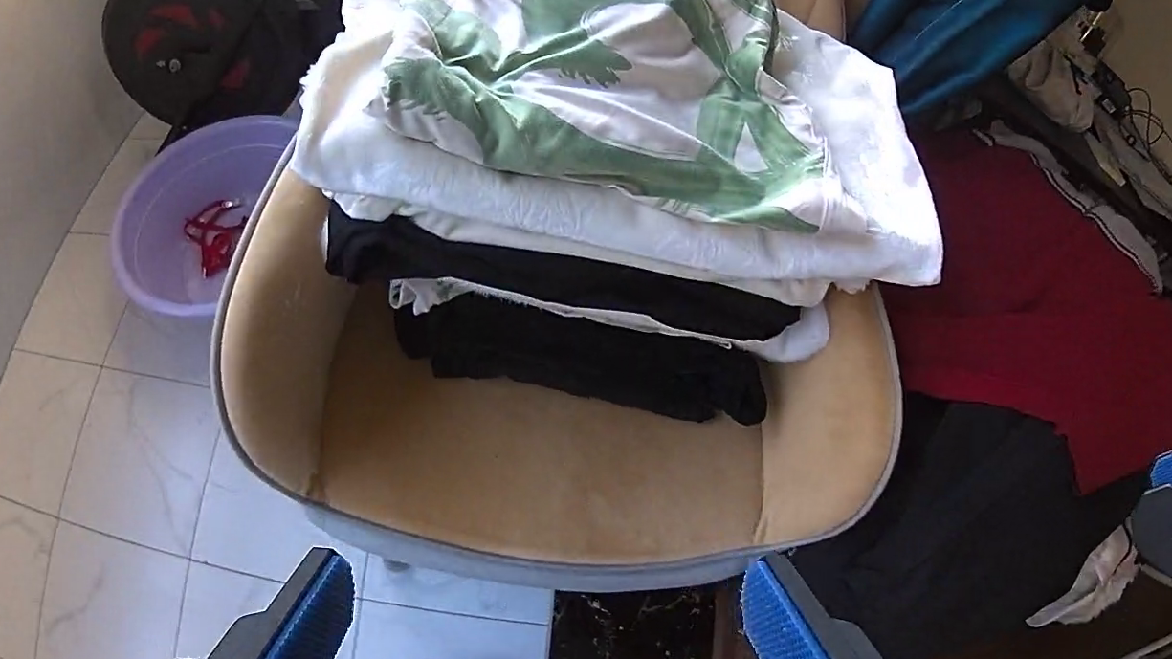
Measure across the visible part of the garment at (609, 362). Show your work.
Real span ≈ 36.0 cm
Endpoints: (395, 324), (762, 389)
Span in pixels = √((762 − 395)² + (389 − 324)²) = 373 px
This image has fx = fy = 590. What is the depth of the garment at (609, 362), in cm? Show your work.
Depth = focal length × real span ÷ span in pixels = 590 × 36.0 ÷ 373 = 56.9 cm
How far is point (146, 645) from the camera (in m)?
0.801
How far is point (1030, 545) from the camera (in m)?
0.454
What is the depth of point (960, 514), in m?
0.466
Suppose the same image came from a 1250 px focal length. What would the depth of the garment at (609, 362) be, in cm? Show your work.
Depth = focal length × real span ÷ span in pixels = 1250 × 36.0 ÷ 373 = 120.6 cm
